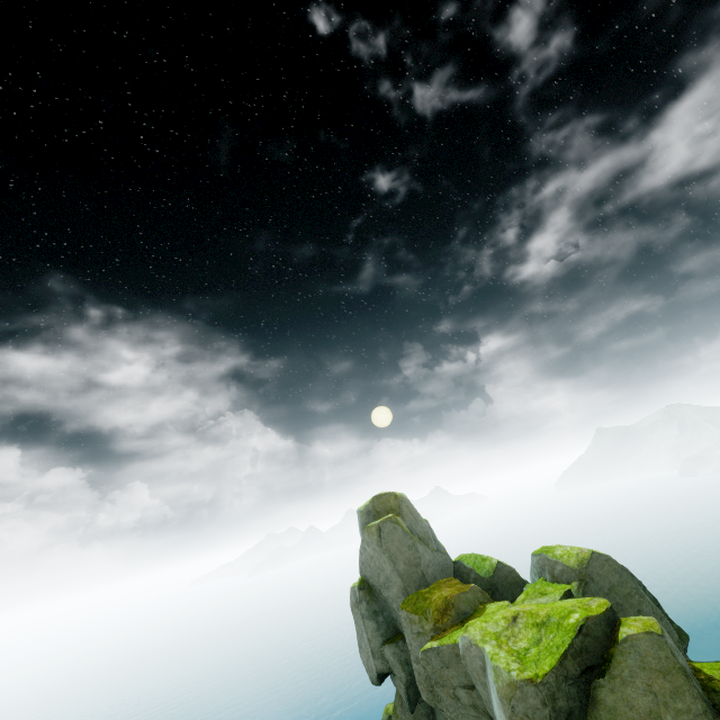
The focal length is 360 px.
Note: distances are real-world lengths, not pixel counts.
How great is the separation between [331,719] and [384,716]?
9383cm

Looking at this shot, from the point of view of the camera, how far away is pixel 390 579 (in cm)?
1320

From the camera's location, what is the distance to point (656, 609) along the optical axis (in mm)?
9492

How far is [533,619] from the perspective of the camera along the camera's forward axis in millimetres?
8234

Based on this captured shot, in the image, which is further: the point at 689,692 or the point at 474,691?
the point at 474,691

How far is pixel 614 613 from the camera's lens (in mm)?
7742

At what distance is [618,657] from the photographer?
6.83 meters

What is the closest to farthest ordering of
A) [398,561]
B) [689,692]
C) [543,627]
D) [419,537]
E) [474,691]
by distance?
[689,692] → [543,627] → [474,691] → [398,561] → [419,537]

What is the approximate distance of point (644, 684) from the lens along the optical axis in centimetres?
648

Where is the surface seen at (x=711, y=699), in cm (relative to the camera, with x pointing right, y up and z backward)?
(619, -597, -634)

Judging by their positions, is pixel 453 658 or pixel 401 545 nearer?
pixel 453 658

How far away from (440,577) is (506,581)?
96.4 inches

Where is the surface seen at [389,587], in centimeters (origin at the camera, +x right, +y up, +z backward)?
(109, -835, -1319)

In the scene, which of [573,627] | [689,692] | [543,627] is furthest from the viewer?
[543,627]

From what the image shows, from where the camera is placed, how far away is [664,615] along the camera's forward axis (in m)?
9.42

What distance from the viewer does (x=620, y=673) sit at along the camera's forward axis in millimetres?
6688

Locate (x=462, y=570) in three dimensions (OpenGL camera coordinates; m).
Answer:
(3.76, -7.71, -13.16)

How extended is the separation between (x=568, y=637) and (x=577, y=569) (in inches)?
121

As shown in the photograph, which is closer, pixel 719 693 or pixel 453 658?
pixel 719 693

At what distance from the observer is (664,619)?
368 inches

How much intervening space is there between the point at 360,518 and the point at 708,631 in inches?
4242

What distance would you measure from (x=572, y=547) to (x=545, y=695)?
501 centimetres

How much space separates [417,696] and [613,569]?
25.6 feet
